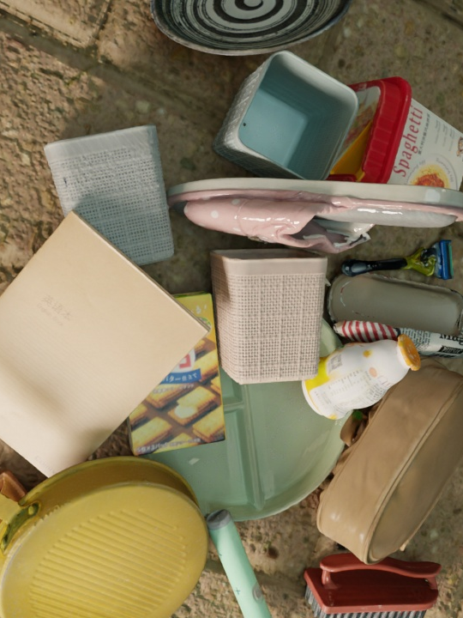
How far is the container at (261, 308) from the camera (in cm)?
71.1
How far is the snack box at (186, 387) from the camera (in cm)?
71.8
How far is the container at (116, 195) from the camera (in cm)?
68.6
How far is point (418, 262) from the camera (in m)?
0.79
